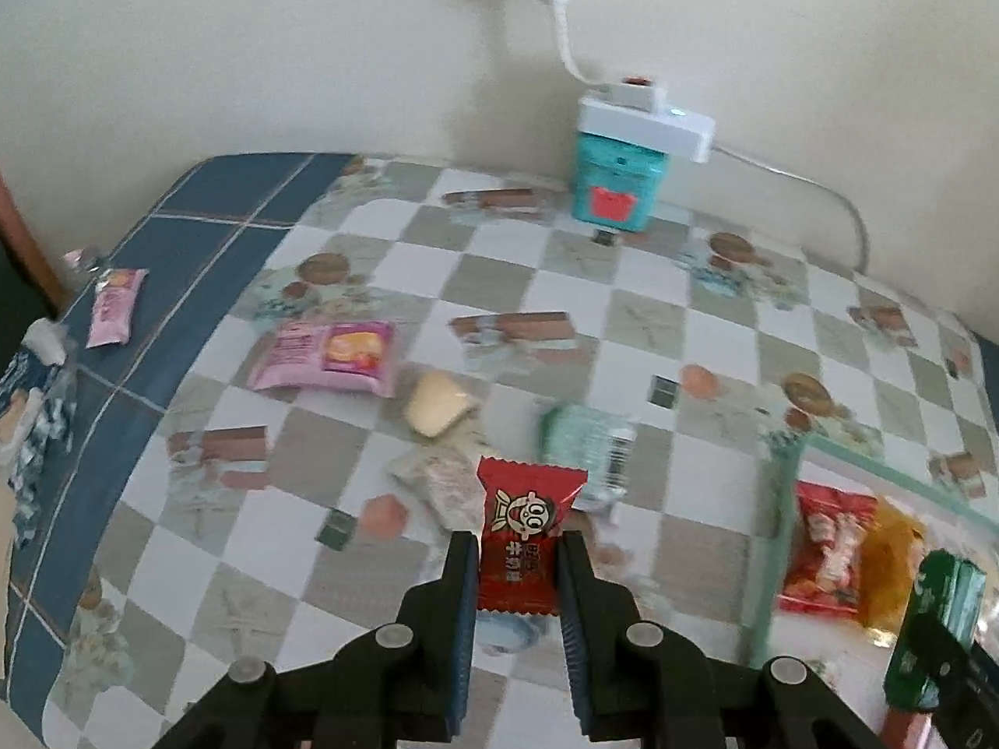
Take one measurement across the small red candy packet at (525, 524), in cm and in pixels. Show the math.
Physical span ≈ 4.0 cm
Edges: (514, 612), (533, 464)
Span in the image = √((533 - 514)² + (612 - 464)²) = 149 px
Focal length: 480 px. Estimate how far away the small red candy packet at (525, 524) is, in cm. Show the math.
Depth = focal length × physical span / span in the image = 480 × 4.0 / 149 = 12.9 cm
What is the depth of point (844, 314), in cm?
38.5
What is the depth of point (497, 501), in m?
0.121
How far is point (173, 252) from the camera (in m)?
0.404
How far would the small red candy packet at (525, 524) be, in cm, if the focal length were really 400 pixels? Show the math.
Depth = focal length × physical span / span in the image = 400 × 4.0 / 149 = 10.7 cm
